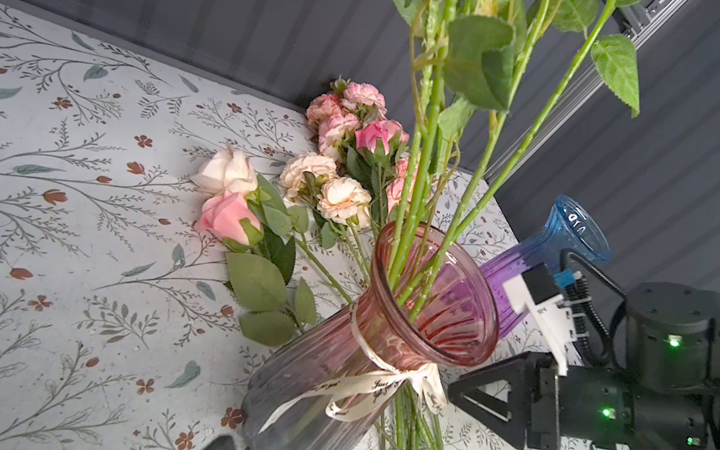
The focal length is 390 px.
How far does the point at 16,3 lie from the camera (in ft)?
1.680

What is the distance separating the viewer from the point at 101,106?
477mm

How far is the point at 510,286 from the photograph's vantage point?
1.149 feet

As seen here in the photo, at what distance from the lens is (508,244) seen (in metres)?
0.820

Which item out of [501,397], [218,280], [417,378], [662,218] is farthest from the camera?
[662,218]

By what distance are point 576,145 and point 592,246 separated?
1.505 feet

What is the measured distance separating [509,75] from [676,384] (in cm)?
26.3

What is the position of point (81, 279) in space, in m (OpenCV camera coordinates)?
(-0.217, 0.041, 0.363)

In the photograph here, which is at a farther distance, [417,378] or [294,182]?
[294,182]

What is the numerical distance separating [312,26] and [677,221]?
0.715 m

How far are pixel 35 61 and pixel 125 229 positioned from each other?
20.3 centimetres

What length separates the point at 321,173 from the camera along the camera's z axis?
534 mm

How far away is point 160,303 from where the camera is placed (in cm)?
38.1

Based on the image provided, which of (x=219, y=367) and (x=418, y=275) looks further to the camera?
(x=219, y=367)

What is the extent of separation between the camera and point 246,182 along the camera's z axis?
0.453 m

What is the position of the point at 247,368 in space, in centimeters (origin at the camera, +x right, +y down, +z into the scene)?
(-9.8, 12.3, 38.3)

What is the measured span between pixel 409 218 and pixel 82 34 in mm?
499

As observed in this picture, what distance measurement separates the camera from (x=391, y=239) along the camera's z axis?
0.242 metres

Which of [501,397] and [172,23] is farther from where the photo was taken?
[172,23]

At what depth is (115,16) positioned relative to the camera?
0.566 metres

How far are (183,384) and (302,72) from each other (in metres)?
0.485

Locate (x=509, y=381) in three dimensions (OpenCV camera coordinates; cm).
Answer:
(13.2, 12.8, 32.5)

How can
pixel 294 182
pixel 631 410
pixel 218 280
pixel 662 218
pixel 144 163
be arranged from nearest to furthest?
1. pixel 631 410
2. pixel 218 280
3. pixel 144 163
4. pixel 294 182
5. pixel 662 218
